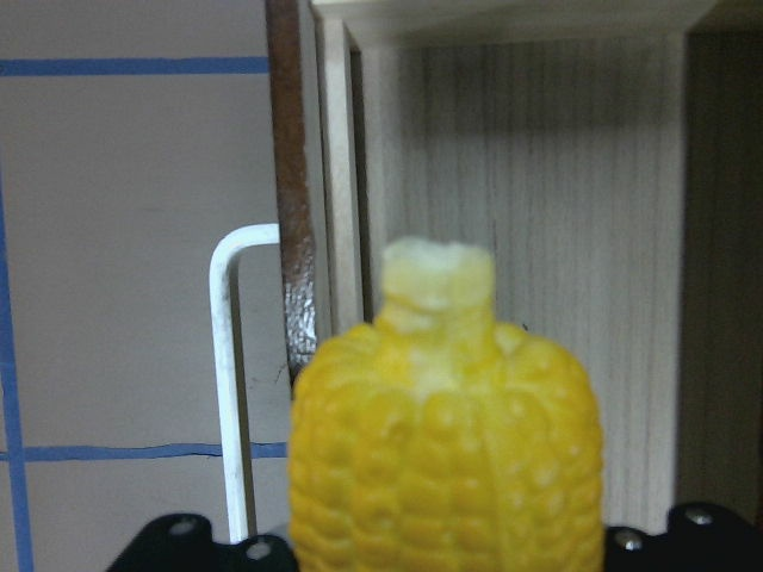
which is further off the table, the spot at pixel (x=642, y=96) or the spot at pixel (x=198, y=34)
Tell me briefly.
The spot at pixel (x=642, y=96) is higher.
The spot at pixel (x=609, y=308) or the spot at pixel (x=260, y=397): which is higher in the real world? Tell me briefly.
It's the spot at pixel (x=609, y=308).
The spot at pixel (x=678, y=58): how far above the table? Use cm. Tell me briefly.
Its height is 12.3 cm.
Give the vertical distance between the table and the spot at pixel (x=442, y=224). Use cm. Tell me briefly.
Its height is 11.6 cm.
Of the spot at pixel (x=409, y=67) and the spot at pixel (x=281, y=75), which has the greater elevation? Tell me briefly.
It's the spot at pixel (x=281, y=75).
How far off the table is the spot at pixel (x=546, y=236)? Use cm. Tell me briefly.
It's 11.5 cm up.
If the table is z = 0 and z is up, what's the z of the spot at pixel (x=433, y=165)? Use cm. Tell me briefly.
Its height is 11.7 cm.
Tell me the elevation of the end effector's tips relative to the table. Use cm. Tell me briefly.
I'd estimate 20.2 cm.
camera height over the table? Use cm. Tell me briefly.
It's 35.5 cm up.
